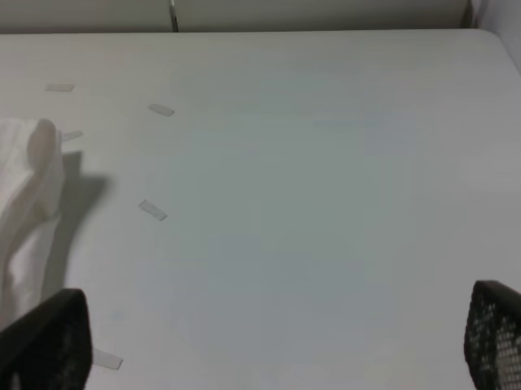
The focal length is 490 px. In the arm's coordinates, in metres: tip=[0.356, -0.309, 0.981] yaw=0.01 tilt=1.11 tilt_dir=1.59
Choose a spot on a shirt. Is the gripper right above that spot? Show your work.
Shirt: at (25, 202)
Where the gripper would land: below the image
Offset right in the image: about -0.207 m
Offset up in the image: about 0.219 m
Image right, in the arm's axes = (cos(yaw), sin(yaw)) = (cos(0.01), sin(0.01)) = (1.000, 0.010)
Image up, in the arm's axes = (-sin(yaw), cos(yaw)) = (-0.010, 1.000)
Move = offset right * image right + offset up * image up = -0.207 * (1.000, 0.010) + 0.219 * (-0.010, 1.000) = (-0.209, 0.217) m
Goal = tip + move = (0.356, -0.309) + (-0.209, 0.217) = (0.147, -0.092) m
Distance to move = sqrt((-0.209)^2 + 0.217^2) = 0.301 m
Lined up (within 0.02 m)? 0.301 >= 0.02, so no
